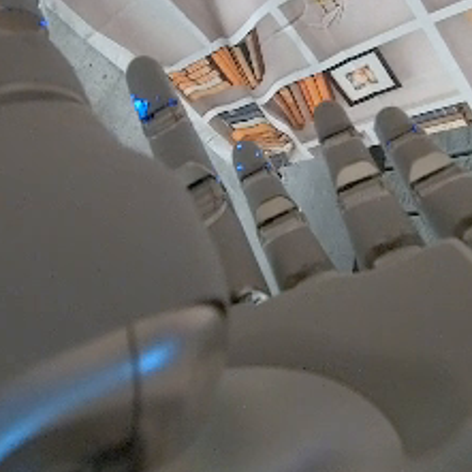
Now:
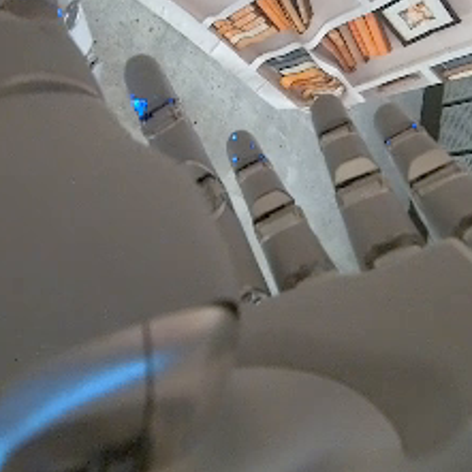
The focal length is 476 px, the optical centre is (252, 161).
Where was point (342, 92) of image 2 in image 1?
[291, 149]
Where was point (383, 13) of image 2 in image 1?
[331, 74]
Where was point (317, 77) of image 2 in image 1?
[267, 133]
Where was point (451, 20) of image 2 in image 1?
[393, 84]
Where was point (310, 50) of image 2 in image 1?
[262, 105]
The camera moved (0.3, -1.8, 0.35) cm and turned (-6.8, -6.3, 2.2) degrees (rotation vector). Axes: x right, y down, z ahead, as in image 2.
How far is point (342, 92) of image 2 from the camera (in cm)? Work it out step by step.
Same point in image 1: (291, 149)
Lens distortion: small, but non-square pixels can throw off triangulation
Estimated depth ~ 101.9 cm
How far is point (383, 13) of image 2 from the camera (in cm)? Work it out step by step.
Same point in image 1: (331, 74)
Lens distortion: small, but non-square pixels can throw off triangulation
Estimated depth ~ 77.8 cm
